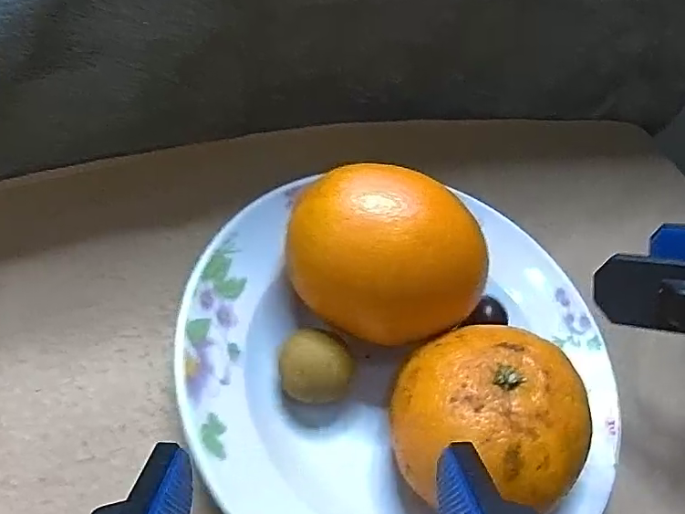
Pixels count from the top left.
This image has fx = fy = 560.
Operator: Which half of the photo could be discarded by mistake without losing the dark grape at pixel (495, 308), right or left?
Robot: left
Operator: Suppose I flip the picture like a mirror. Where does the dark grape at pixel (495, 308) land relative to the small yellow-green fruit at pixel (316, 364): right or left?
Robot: left
